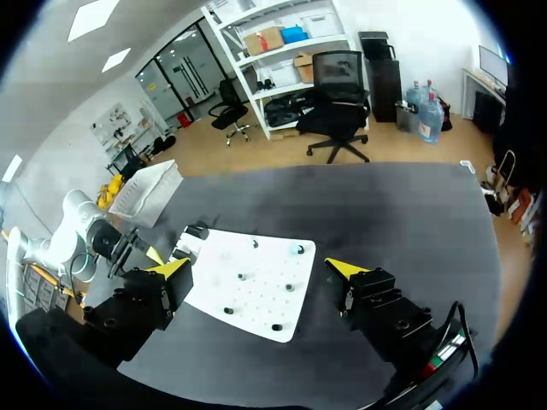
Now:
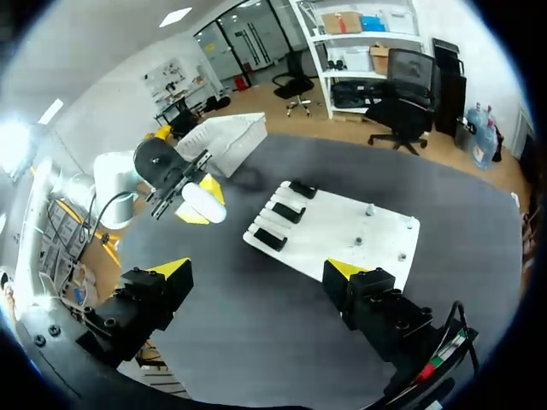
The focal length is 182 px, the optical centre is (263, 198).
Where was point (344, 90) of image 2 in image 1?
[276, 107]
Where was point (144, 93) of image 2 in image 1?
[94, 143]
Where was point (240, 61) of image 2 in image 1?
[181, 97]
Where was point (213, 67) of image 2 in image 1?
[156, 107]
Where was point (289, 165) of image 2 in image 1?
[195, 207]
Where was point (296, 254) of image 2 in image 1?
[195, 292]
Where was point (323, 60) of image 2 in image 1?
[252, 82]
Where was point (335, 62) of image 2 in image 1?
[263, 82]
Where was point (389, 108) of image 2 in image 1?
[319, 115]
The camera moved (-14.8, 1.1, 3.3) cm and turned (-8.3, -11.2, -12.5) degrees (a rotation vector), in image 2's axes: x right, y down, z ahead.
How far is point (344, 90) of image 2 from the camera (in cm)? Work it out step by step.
Match in image 1: (276, 107)
Lens distortion: too large to triangulate
Depth by eye ≈ 150.8 cm
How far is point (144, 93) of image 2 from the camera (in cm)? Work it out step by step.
Match in image 1: (94, 143)
Lens distortion: too large to triangulate
Depth by eye ≈ 290.6 cm
